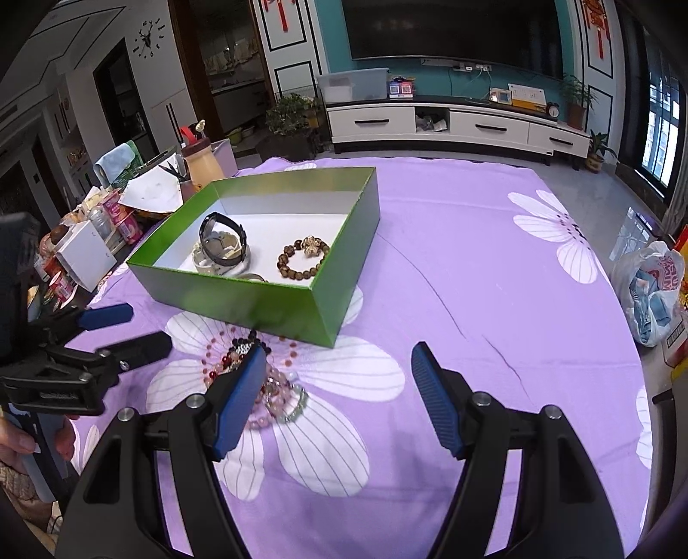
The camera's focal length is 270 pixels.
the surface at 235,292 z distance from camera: 8in.
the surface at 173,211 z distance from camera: 18in.
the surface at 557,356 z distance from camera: 7in.
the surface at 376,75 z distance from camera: 52in.
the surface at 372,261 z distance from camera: 11in.
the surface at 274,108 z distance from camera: 67in.
